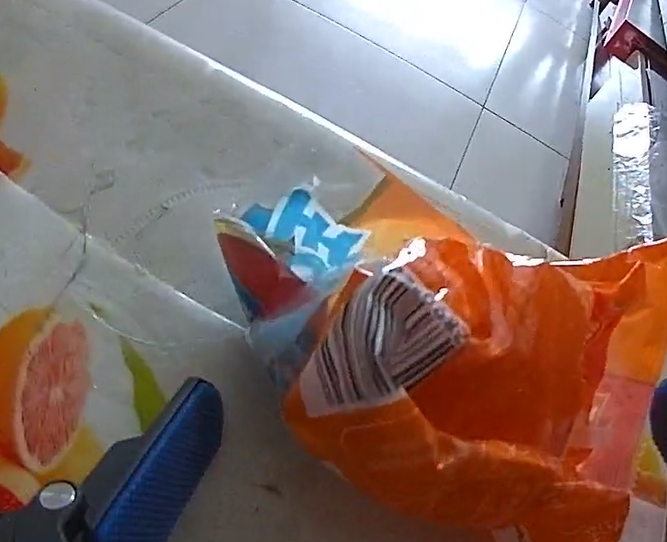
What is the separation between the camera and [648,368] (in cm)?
12.1

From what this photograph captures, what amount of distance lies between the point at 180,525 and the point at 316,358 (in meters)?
0.057

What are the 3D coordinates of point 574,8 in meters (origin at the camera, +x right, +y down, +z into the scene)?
(0.728, -0.829, 1.376)

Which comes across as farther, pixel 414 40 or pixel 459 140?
pixel 414 40

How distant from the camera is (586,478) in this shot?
0.096 metres

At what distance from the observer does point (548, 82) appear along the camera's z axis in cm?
108.0

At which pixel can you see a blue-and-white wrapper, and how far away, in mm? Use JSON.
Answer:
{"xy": [306, 244], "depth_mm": 119}

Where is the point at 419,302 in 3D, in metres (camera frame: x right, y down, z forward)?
(0.014, 0.005, 0.083)

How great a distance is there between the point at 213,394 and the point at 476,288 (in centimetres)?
6.2

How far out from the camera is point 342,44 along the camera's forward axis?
919 mm

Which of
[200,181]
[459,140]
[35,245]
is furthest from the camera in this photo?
[459,140]

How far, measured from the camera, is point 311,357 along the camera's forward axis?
90 mm

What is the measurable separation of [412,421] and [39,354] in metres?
0.093

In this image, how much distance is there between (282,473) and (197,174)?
8.7cm

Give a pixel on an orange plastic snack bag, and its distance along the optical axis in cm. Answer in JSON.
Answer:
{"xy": [483, 390], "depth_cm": 8.5}

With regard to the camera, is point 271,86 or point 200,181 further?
point 271,86

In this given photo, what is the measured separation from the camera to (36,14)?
0.163 m

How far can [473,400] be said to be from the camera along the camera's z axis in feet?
0.275

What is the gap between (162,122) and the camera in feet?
0.516
